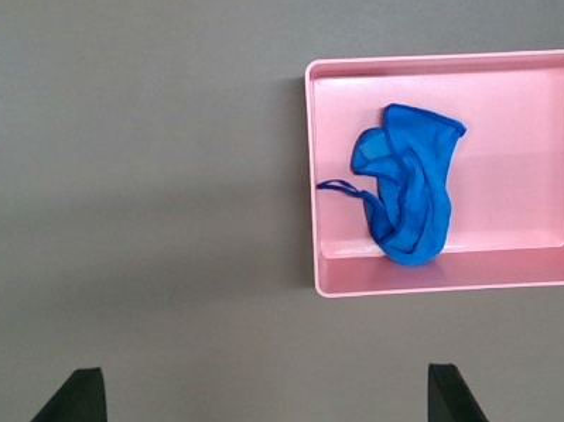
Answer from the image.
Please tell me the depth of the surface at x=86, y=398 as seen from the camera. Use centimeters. 14.2 cm or so.
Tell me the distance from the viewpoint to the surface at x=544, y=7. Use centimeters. Estimated at 59.5 cm.
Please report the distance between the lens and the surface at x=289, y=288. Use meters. 0.674 m from the camera.
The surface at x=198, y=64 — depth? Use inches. It's about 24.5 in away.
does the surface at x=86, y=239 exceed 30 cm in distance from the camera yep
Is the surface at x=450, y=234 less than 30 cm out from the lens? nope
